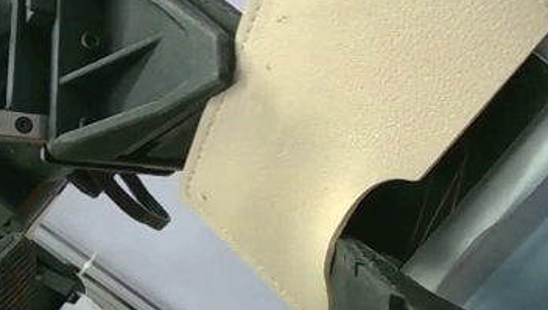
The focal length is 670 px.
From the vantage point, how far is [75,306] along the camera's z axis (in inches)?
21.85

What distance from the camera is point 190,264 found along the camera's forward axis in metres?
0.86

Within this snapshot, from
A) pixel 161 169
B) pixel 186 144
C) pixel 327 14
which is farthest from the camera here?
pixel 161 169

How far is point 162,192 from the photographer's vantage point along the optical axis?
2.678 feet

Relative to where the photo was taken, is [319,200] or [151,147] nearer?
[319,200]

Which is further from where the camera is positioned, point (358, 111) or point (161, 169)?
point (161, 169)

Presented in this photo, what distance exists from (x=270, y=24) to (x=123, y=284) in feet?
2.62

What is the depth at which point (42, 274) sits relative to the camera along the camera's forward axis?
56.3 cm

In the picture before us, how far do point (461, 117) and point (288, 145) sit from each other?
0.04 metres

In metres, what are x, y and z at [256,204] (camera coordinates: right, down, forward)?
(-0.005, 0.012, 0.166)

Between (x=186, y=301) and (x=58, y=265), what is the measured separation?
0.34m

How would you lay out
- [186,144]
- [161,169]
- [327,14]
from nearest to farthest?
[327,14] < [186,144] < [161,169]

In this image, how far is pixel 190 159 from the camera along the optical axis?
0.581 ft

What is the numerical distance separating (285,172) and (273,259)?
0.02m

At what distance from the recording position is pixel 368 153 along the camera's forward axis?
14.4 centimetres

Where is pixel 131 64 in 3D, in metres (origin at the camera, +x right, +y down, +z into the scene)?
(-0.044, -0.028, 0.201)

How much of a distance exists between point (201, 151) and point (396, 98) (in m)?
0.06

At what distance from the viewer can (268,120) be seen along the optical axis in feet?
0.52

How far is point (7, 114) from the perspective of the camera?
0.714ft

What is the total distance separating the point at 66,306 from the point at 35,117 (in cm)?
37.3

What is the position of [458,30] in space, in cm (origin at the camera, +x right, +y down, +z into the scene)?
(3.4, -2.3, 12.8)

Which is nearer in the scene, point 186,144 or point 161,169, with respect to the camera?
point 186,144

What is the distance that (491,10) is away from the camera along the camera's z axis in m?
0.12
